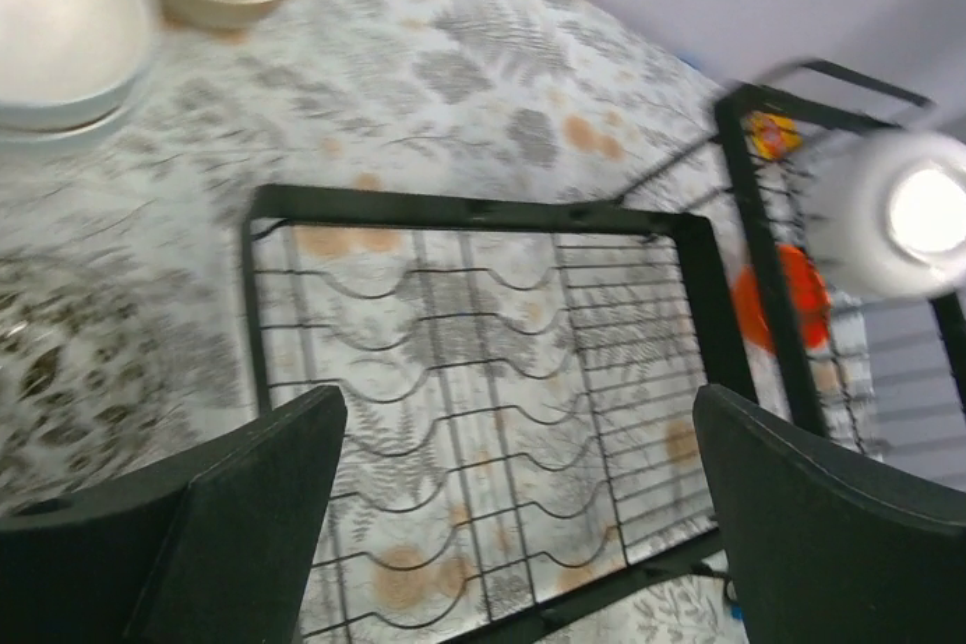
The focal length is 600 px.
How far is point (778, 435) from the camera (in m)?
0.104
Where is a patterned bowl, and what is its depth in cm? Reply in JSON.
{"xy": [49, 358], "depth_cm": 31.6}
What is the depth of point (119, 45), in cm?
29.5
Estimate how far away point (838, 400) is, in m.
0.731
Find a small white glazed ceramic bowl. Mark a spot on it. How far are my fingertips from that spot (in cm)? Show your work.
Where the fingertips would meet: pixel (522, 391), depth ~ 14.9 cm
Small white glazed ceramic bowl: pixel (905, 200), depth ~ 34.0 cm
Forward = object depth - fingertip depth = 34.0 - 14.9 = 19.1 cm
Right of the fingertips ~ 21.6 cm
Down from the fingertips ~ -8.4 cm
Straight-line distance = sqrt(forward**2 + right**2 + down**2) = sqrt(19.1**2 + 21.6**2 + (-8.4)**2) = 30.0 cm
